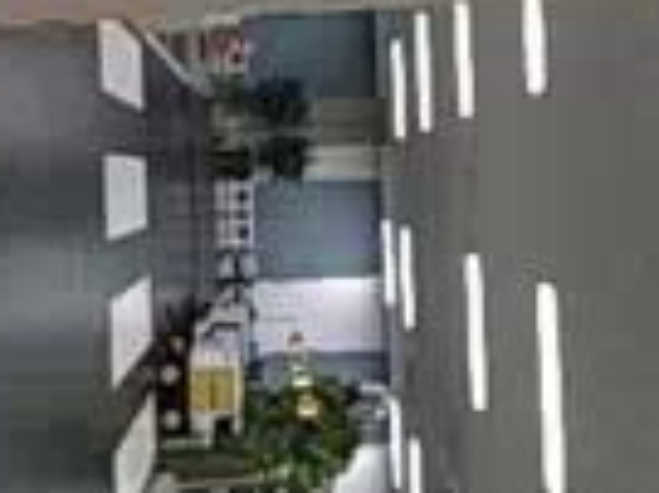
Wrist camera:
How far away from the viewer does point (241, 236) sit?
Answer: about 451.5 inches
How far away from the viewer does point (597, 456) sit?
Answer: about 228.6 inches
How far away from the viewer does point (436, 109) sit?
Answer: about 369.7 inches
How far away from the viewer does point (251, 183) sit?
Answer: about 450.7 inches
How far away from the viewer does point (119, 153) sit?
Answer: about 286.0 inches
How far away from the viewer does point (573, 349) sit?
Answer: about 240.3 inches
